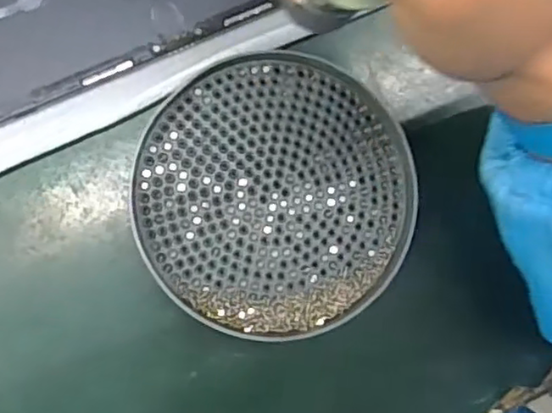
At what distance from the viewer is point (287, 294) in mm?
263

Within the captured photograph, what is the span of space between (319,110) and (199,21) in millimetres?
60

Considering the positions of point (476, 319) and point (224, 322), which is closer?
point (224, 322)

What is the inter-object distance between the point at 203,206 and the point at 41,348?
0.086 meters

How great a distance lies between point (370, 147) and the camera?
0.884 ft

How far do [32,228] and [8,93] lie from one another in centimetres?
5.4

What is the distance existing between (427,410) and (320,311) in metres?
0.068

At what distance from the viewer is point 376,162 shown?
0.270 m

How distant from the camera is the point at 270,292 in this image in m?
0.263

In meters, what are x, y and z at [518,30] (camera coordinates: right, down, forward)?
(0.054, -0.039, 0.140)

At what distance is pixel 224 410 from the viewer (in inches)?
10.56

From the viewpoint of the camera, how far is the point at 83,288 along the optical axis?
0.267m

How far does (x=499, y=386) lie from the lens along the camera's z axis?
286 mm

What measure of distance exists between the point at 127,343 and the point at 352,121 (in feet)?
0.430

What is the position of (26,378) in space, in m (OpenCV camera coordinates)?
(-0.098, 0.068, 0.258)

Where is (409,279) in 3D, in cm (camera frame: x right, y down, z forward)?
(5.9, 3.3, 28.1)

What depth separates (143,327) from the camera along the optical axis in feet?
0.881

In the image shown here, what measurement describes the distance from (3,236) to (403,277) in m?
0.167

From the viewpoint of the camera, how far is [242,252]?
262mm
